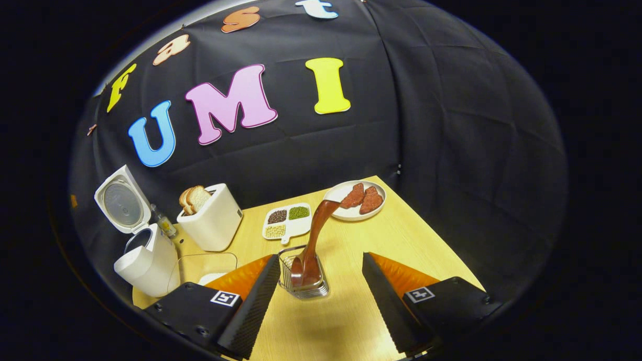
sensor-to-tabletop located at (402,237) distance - 14.0 in
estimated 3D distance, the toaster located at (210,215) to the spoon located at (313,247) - 12.7 in
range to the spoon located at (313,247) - 10.5 in
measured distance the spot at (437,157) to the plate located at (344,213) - 20.7 in
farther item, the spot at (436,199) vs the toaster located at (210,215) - the spot at (436,199)
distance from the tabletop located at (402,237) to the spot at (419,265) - 4.0 in
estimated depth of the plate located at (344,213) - 19.2 in
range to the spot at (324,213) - 10.9 in
